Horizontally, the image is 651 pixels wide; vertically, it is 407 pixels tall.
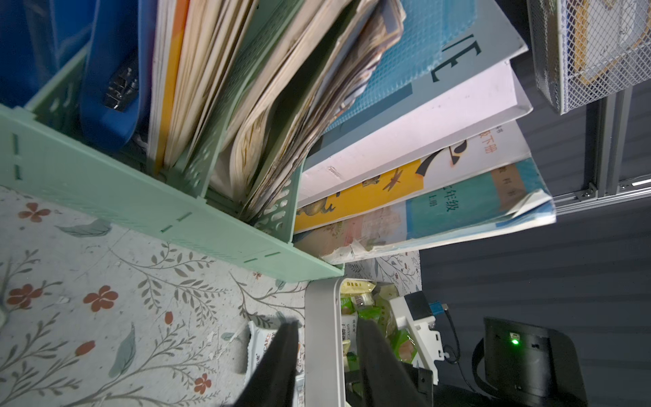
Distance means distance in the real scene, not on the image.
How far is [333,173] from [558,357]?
0.267m

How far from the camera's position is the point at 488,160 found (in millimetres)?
173

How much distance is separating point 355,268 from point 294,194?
0.829ft

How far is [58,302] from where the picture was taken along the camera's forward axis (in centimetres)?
15.1

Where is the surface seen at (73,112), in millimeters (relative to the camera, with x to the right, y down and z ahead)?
(-166, -56, 150)

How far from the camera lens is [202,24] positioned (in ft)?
0.368

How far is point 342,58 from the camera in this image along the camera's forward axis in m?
0.114

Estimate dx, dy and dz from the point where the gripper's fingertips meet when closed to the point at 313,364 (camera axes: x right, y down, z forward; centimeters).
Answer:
(-1.3, 13.1, 17.9)

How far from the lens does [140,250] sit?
191 mm

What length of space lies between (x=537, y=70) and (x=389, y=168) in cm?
36.4

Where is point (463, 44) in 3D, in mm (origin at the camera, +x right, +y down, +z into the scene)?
(104, -111, 170)

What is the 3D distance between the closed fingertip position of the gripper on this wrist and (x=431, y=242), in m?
0.121

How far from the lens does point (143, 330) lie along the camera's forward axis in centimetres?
17.9

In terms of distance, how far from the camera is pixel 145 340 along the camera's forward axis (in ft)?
0.585

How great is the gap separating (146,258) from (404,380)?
216 millimetres

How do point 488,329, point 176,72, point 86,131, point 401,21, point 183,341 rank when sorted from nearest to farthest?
point 401,21 < point 176,72 < point 86,131 < point 183,341 < point 488,329

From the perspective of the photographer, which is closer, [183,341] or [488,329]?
[183,341]

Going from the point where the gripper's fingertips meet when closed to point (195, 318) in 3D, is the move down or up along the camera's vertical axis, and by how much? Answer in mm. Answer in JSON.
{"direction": "down", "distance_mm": 49}

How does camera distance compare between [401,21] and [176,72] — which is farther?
[176,72]

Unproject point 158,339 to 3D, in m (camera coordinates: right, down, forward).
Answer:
(-0.135, 0.104, 0.185)

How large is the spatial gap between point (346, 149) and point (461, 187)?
10.2cm

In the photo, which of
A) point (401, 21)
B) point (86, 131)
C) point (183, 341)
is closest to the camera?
point (401, 21)

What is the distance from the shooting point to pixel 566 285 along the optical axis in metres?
0.528

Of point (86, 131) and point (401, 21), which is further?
point (86, 131)

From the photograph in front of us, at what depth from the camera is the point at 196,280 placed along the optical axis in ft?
0.716

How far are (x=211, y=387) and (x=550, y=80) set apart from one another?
0.561m

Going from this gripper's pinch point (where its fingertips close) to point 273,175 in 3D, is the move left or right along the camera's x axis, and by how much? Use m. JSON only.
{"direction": "left", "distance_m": 0.042}
